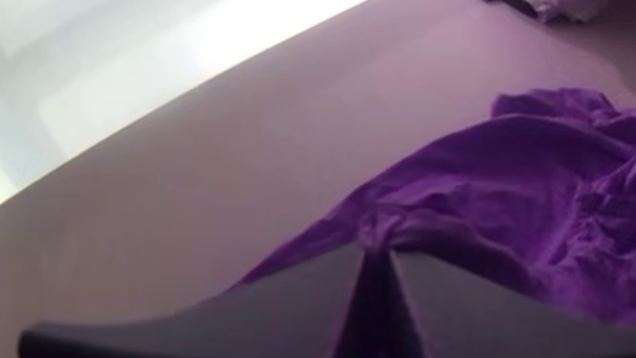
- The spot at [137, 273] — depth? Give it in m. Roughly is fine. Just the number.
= 0.52
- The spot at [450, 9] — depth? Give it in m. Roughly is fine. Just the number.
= 0.74
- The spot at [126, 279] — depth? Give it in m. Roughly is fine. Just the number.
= 0.52
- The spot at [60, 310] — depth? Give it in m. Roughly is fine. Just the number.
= 0.50
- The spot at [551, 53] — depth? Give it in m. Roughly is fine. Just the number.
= 0.64
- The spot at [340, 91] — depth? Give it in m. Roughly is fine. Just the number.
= 0.65
